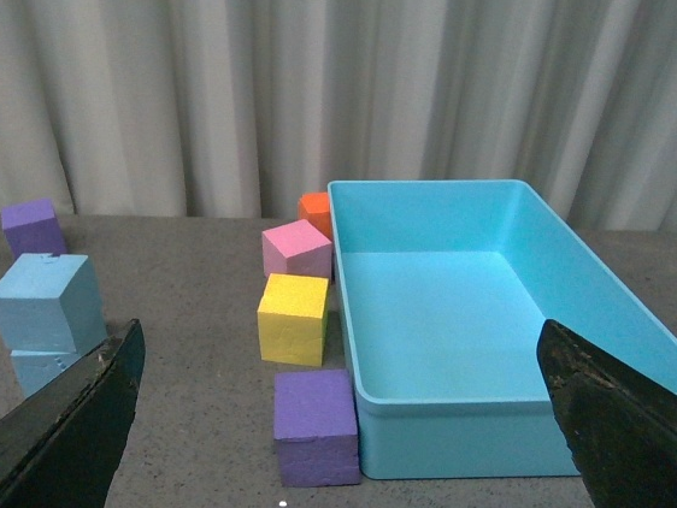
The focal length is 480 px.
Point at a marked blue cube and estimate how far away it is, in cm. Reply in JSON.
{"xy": [43, 302], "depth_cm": 37.3}
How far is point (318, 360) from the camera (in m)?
0.45
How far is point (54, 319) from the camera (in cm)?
38.2
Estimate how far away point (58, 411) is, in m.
0.07
